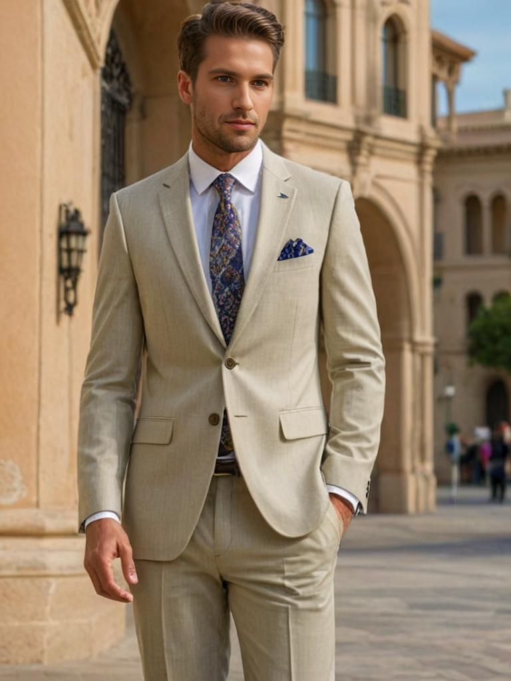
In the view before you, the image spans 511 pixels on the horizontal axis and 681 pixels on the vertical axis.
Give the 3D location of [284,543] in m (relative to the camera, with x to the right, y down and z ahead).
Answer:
(0.06, 0.45, 5.32)

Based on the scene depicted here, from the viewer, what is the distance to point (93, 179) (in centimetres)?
1775

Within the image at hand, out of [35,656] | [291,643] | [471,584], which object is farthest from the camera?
[471,584]

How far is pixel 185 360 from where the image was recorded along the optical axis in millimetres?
5526

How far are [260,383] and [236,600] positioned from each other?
0.50 m

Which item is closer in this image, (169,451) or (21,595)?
(169,451)

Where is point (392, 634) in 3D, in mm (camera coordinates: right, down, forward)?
(957, 2056, 16813)

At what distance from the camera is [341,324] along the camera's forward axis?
221 inches

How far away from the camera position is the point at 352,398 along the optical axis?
18.3 feet

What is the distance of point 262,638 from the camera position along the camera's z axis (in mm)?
5339

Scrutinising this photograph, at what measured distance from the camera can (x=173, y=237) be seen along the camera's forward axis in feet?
18.4

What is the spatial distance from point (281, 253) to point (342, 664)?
9.28 m

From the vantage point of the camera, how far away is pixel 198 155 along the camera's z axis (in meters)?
5.75

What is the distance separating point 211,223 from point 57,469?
897 cm

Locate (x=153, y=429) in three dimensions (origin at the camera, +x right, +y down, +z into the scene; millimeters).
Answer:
(-236, 206, 5542)

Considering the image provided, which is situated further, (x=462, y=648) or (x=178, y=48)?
(x=462, y=648)

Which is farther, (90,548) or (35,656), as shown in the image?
(35,656)

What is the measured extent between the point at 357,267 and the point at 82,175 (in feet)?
36.1

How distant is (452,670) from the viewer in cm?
1415

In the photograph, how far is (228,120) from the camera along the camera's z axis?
5503 millimetres

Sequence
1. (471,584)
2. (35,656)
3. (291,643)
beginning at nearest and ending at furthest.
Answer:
(291,643), (35,656), (471,584)

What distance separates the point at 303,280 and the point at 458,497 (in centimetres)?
6007

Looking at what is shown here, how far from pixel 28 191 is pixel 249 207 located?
8.59 meters
